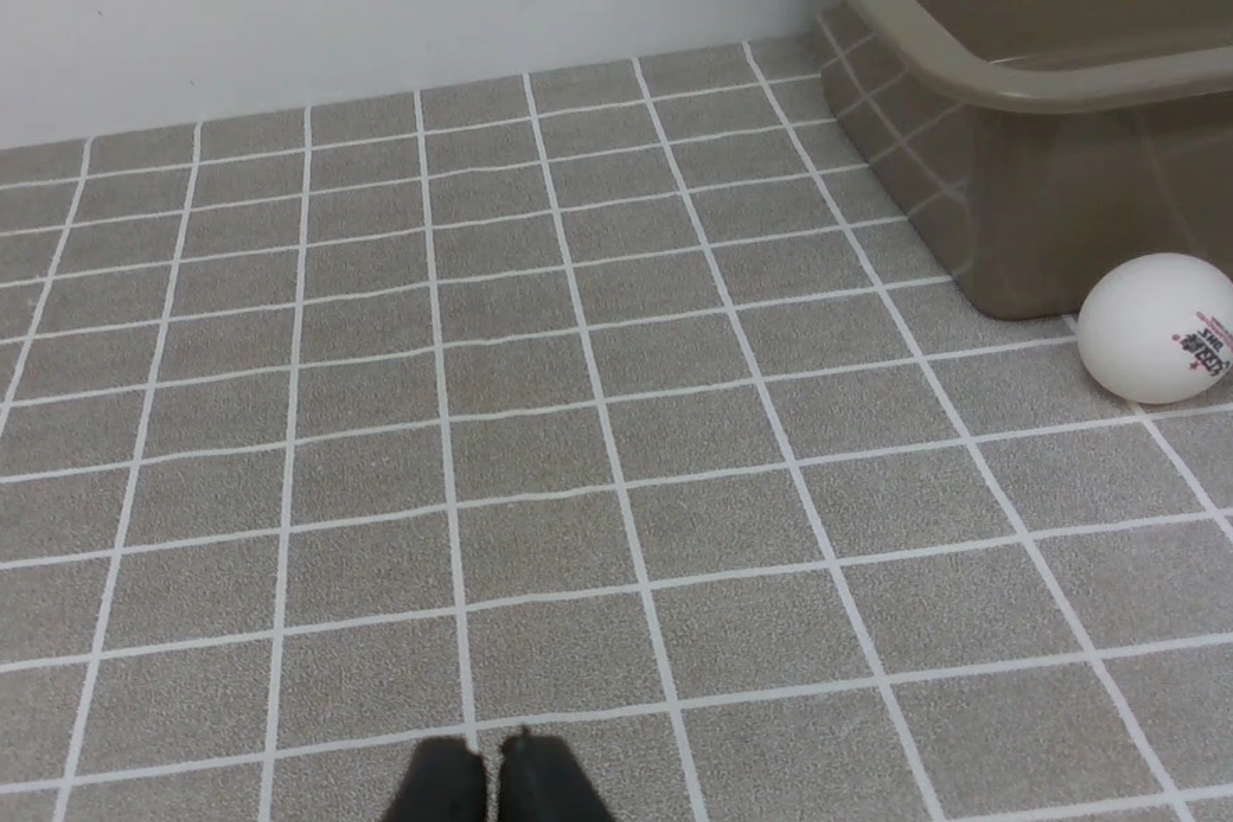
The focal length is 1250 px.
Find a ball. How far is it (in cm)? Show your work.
Location: (1161, 328)
Endpoints: (1137, 258), (1184, 399)
Apparent span = sqrt((1184 - 1137)^2 + (399 - 258)^2) = 149 px
Actual span ≈ 4.1 cm
Depth = focal length * actual span / apparent span = 1250 * 4.1 / 149 = 34.4 cm
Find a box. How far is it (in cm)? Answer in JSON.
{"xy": [1098, 180], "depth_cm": 35.2}
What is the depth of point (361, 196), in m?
0.486
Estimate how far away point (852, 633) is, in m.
0.302
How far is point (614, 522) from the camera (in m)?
0.337
